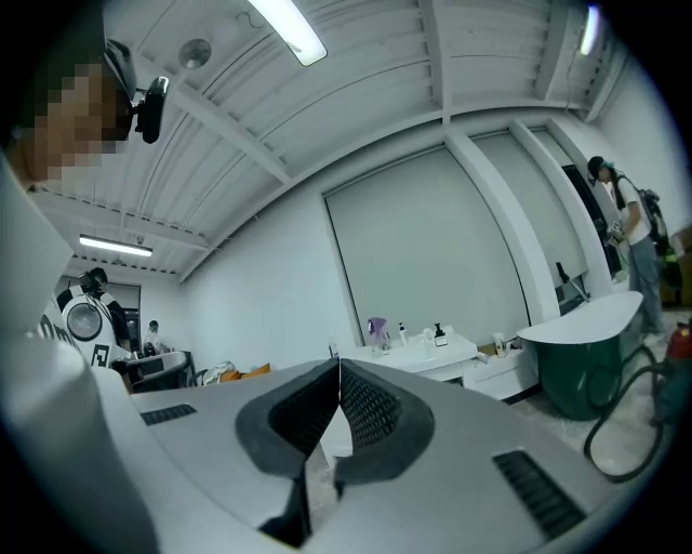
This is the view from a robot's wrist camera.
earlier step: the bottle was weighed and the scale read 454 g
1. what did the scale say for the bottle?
454 g
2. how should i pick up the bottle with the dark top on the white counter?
grip it gently around the body and keep it upright, without pressing on the top.
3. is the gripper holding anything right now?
the dark jaw tips are together and there's a whitish shape visible between them, but i can't tell if it's actually being held.
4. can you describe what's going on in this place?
it's a bright white room with a beamed ceiling, long strip lights and big pale panels along the wall. there's a white counter with small items on it and a dark green tub-like thing with a white top nearby. a few people are around the room, including one standing on the right wearing a backpack.
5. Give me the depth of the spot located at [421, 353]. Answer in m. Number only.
1.00
